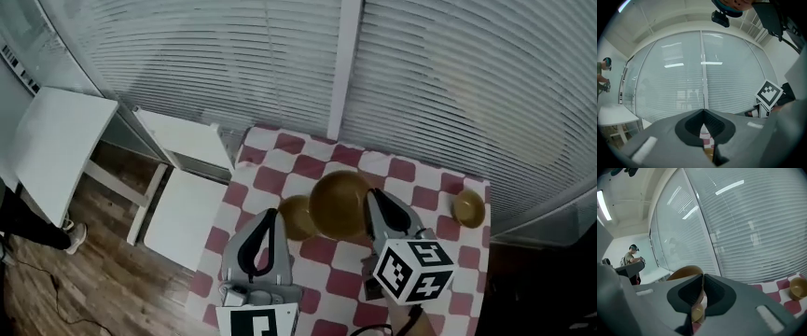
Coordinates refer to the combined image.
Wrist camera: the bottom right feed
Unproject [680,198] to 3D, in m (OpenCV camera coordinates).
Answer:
(-0.209, -0.498, 0.370)

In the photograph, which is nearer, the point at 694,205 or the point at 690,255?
the point at 694,205

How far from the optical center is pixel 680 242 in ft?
1.726

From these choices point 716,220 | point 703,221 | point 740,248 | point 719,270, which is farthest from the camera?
point 719,270

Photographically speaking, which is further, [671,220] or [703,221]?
[671,220]

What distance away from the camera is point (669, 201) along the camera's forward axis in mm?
479

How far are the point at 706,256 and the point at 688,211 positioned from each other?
0.373 meters

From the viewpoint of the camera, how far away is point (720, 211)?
9.68 inches

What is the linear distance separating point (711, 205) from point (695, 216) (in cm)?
13.5

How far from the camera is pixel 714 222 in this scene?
0.287m

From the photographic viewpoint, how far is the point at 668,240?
67.6 cm

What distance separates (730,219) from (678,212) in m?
0.473

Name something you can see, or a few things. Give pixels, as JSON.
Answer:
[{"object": "person", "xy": [631, 257]}]

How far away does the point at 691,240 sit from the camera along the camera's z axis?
43.1cm

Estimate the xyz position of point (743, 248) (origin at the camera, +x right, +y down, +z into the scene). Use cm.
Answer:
(20.8, -1.4, 24.1)

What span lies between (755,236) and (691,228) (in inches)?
16.09

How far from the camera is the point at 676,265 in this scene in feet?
2.402

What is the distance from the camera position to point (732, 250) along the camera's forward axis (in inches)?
10.92
